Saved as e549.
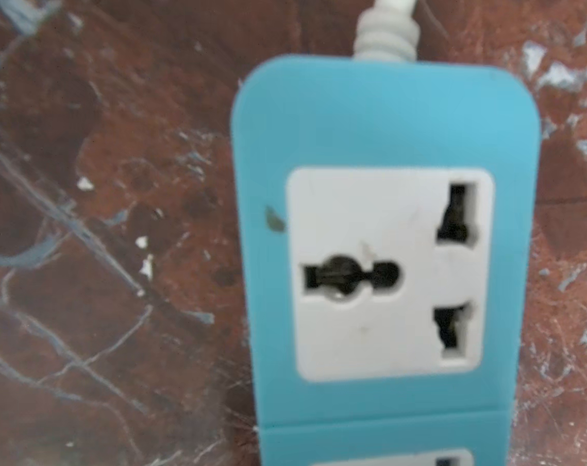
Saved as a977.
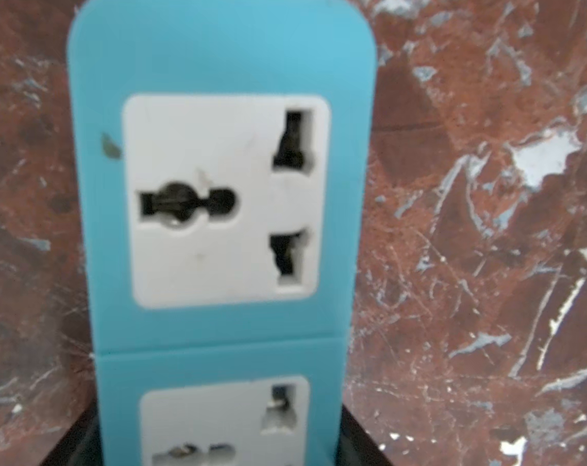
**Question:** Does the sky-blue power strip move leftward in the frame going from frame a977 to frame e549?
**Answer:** No

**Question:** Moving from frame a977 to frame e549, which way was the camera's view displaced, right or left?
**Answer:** Left

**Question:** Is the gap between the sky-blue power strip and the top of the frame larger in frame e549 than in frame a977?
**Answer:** Yes

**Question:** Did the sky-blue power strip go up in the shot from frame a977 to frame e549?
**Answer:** No

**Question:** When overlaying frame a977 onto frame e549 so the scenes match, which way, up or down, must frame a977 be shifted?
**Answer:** Down

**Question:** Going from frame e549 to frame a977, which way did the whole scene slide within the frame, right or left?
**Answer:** Left

